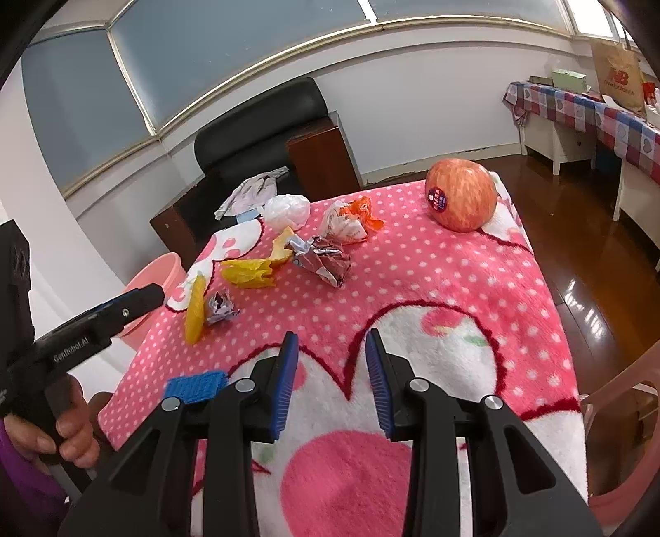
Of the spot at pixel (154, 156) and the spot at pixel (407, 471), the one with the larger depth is the spot at pixel (154, 156).
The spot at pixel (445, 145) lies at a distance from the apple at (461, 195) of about 1500 millimeters.
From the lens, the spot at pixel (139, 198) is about 1183 millimeters away.
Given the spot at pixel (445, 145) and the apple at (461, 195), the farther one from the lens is the spot at pixel (445, 145).
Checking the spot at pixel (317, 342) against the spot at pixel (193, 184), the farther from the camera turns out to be the spot at pixel (193, 184).
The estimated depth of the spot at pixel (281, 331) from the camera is 246 millimeters.
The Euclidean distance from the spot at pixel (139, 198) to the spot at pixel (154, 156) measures 334 millimeters.
